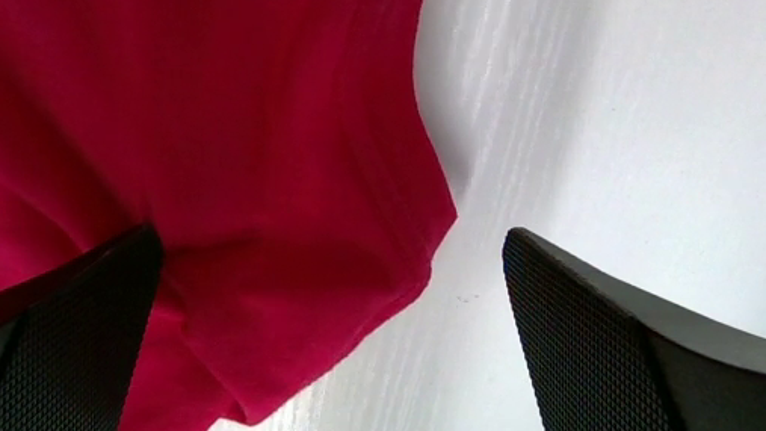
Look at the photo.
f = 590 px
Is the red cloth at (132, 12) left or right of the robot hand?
left
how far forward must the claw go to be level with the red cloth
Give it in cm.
2.1 cm
